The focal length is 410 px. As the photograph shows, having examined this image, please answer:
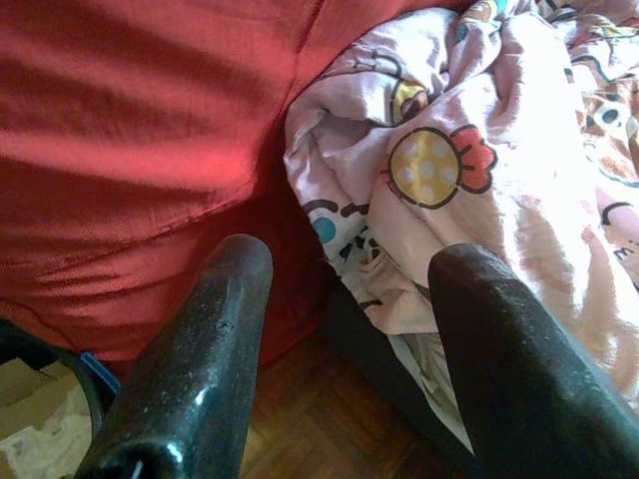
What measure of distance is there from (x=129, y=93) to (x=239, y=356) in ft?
0.633

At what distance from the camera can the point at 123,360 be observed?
19.45 inches

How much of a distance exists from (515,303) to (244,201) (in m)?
0.371

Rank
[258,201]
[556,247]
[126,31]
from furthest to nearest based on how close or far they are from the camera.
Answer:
[258,201] > [556,247] > [126,31]

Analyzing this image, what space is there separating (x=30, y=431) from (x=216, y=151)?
0.493 m

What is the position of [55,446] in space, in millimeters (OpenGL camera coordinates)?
(-346, -269, -522)

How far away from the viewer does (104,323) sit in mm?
418

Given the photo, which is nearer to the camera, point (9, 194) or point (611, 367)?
point (9, 194)

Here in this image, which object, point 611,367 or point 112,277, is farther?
point 112,277

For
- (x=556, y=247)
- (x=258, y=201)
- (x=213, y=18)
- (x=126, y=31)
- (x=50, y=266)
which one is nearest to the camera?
(x=126, y=31)

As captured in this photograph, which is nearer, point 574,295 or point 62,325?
point 574,295

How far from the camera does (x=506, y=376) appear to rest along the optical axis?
67 mm

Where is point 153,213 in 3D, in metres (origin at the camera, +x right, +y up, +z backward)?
(-0.135, 0.021, -0.321)

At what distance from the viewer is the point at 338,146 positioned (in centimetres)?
41.0

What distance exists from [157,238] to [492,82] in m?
0.359

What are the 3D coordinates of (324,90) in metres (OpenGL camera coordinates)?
(0.002, 0.143, -0.391)

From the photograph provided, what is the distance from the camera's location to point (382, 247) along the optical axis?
38.1 centimetres

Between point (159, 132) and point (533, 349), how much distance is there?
0.250m

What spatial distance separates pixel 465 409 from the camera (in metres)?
0.083

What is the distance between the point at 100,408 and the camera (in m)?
0.434

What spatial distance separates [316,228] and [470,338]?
32.0 centimetres

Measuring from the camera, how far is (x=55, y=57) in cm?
16.7

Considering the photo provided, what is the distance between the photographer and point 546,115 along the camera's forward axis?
1.274ft
